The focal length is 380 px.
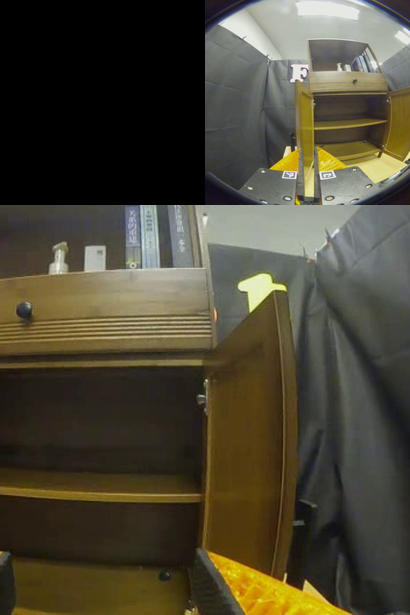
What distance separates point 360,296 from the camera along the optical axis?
114.0 cm

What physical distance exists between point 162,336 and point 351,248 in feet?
3.423

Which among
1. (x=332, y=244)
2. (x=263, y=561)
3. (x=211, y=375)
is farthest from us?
(x=332, y=244)

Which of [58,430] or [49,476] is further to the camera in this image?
[58,430]

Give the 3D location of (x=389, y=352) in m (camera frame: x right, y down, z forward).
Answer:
(0.546, -0.177, 0.991)

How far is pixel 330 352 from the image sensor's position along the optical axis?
4.387ft

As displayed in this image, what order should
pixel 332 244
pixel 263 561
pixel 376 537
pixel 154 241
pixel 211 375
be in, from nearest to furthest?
pixel 263 561 < pixel 211 375 < pixel 154 241 < pixel 376 537 < pixel 332 244

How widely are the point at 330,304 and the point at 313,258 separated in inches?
16.76

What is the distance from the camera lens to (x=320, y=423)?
4.334 ft

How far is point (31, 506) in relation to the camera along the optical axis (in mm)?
814

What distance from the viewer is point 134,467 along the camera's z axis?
0.841m

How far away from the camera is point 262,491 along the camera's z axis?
0.318 m

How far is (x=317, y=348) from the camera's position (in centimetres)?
138.7

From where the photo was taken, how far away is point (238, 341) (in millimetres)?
393

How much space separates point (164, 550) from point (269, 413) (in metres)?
0.709

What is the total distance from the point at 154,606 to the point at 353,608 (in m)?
0.686

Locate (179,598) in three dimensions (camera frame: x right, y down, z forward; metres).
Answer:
(-0.027, 0.440, 0.694)

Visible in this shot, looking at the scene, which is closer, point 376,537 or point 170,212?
point 170,212

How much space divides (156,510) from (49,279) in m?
0.637

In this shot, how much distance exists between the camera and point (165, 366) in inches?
21.42

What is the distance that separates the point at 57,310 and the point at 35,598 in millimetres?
615

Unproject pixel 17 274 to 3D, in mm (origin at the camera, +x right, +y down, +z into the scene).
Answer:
(-483, -421, 858)

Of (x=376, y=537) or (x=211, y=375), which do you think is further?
(x=376, y=537)
